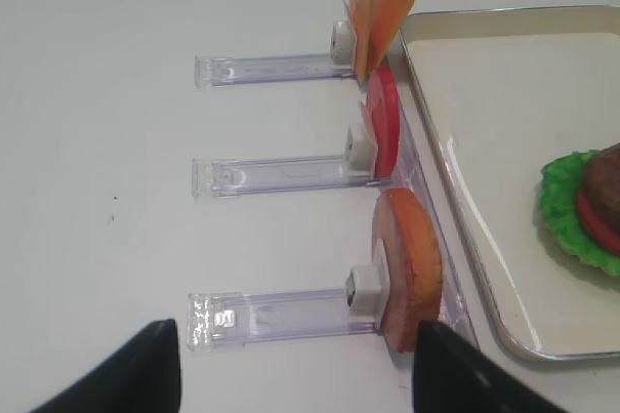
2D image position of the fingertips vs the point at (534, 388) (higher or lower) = higher
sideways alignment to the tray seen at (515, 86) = right by 212 mm
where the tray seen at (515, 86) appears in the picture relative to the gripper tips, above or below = above
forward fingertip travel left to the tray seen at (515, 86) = 386 mm
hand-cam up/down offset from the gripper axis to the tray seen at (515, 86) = up by 16 mm
